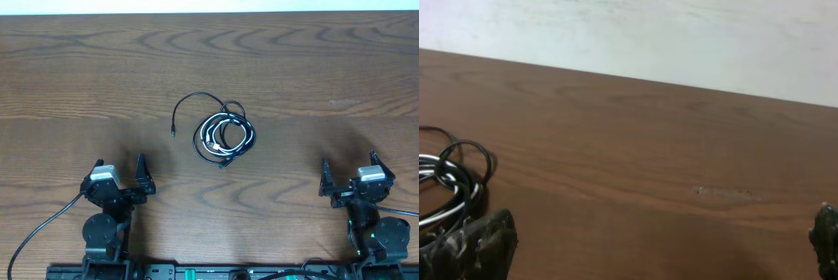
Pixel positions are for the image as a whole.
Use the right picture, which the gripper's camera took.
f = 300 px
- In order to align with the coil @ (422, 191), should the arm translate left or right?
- Left.
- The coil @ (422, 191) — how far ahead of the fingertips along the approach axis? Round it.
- ~0.18 m.
